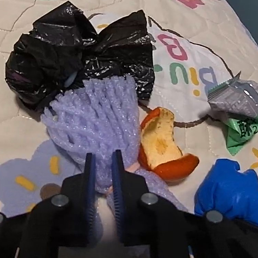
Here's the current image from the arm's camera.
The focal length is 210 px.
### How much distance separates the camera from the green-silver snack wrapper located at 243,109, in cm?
Somewhere near 17.1 centimeters.

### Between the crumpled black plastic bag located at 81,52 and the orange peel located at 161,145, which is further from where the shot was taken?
The more distant is the orange peel.

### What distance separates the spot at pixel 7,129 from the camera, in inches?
About 5.3 inches from the camera.

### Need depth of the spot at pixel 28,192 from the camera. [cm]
Its depth is about 11.8 centimeters.

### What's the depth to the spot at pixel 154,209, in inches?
3.0 inches from the camera.

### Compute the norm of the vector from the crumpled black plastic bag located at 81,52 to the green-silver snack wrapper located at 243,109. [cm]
I get 14.6 centimeters.

